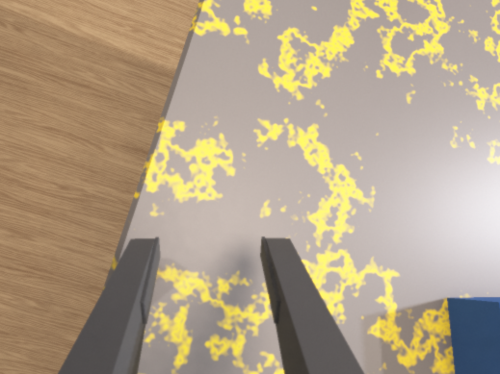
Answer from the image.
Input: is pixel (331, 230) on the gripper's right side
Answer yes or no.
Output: yes
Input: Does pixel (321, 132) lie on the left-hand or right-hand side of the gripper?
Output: right
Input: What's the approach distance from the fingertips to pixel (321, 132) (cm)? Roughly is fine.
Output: 5
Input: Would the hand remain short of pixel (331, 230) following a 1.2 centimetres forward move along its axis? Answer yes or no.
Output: yes
